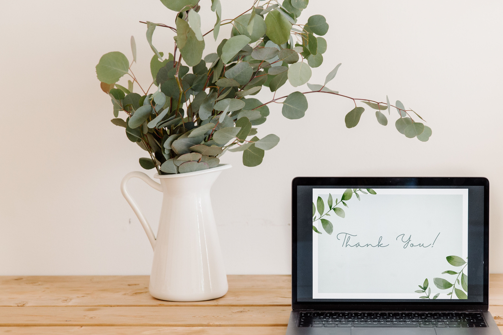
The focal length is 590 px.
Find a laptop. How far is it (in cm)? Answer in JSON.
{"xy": [391, 262], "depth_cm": 92.8}
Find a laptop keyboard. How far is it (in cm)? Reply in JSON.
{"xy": [391, 319], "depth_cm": 88.0}
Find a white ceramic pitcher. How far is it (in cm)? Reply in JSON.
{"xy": [184, 237], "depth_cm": 94.7}
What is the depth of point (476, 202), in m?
0.938
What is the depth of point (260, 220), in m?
1.114
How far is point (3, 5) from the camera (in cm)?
107.2
